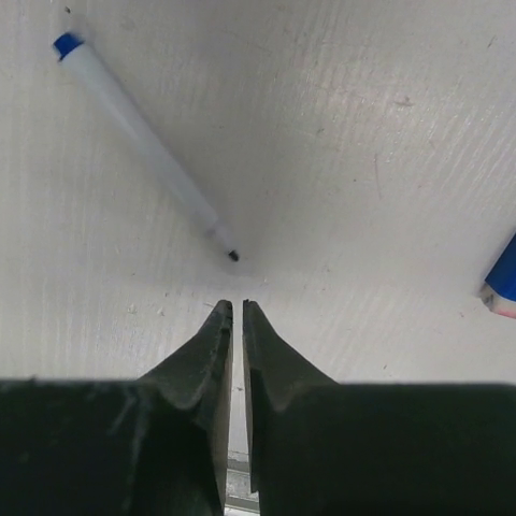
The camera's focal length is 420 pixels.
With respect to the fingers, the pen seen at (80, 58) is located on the left.
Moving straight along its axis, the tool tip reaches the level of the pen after 0.047 m.
